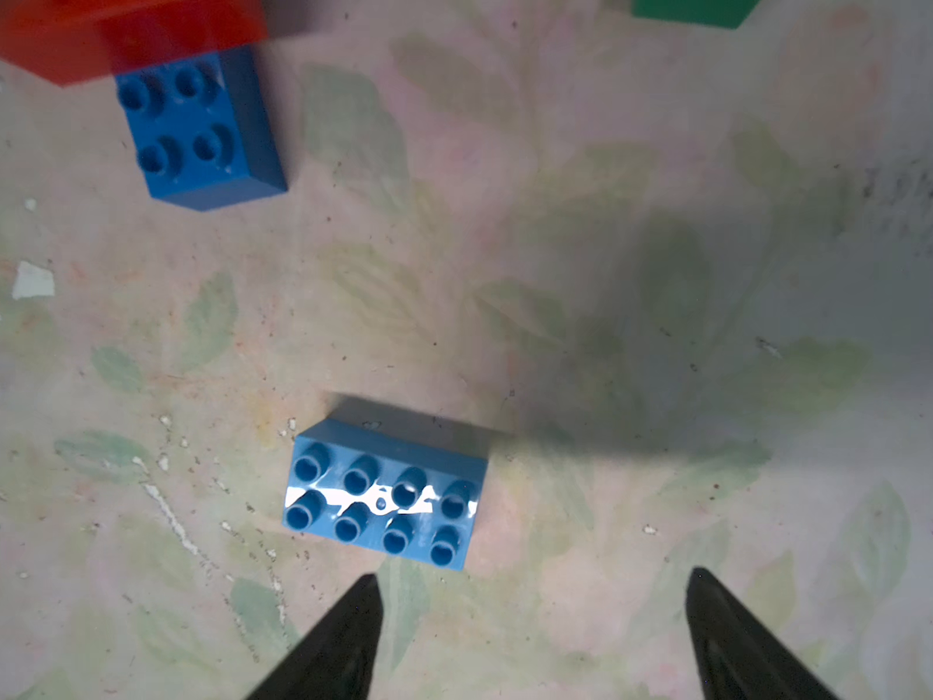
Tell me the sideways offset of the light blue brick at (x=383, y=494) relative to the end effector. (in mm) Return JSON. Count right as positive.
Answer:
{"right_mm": -49}
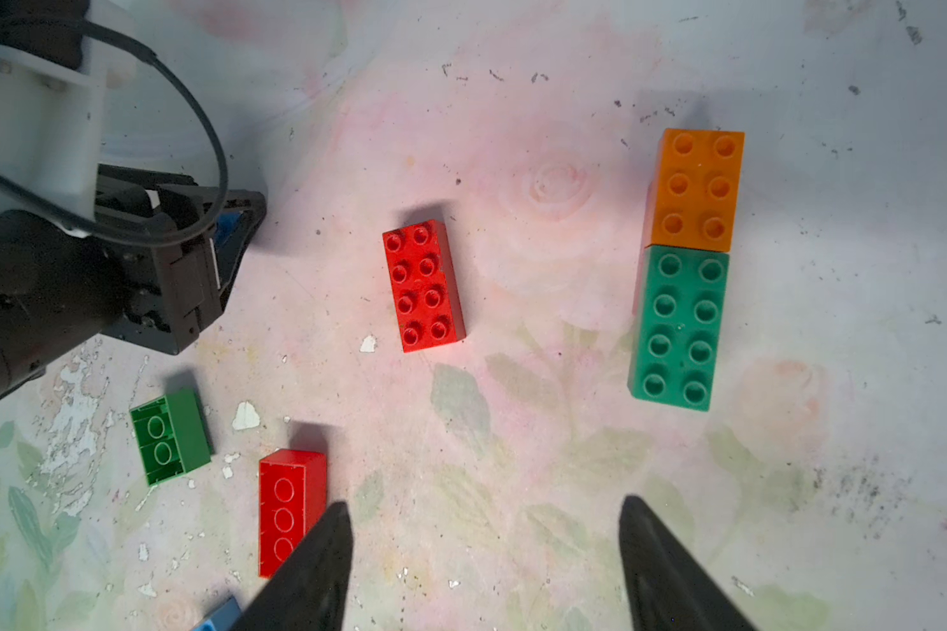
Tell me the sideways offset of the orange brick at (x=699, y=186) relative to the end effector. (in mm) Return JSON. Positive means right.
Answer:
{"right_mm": 96}
